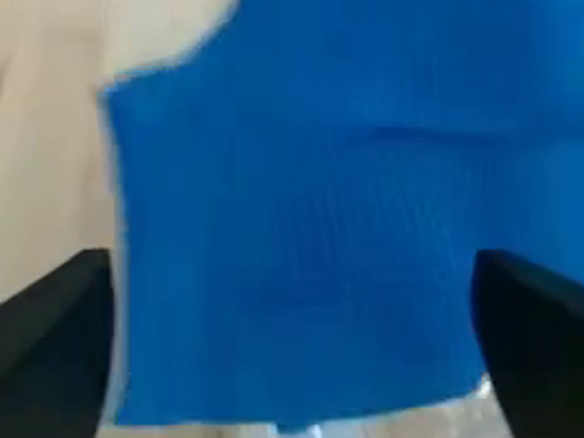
Is pixel (x=51, y=202) at a shallower depth than pixel (x=145, y=62)? Return a boolean. Answer: True
quick check: pixel (x=31, y=377) or pixel (x=20, y=29) closer to cam? Answer in a sentence. Answer: Pixel (x=31, y=377) is closest.
Which sits closer to the camera, pixel (x=33, y=77) or pixel (x=1, y=434), in this frame? Answer in a sentence. Answer: Pixel (x=1, y=434) sits closer.
Pixel (x=12, y=331) is how far from the camera? Tell me briefly. Answer: Roughly 2.9 in.
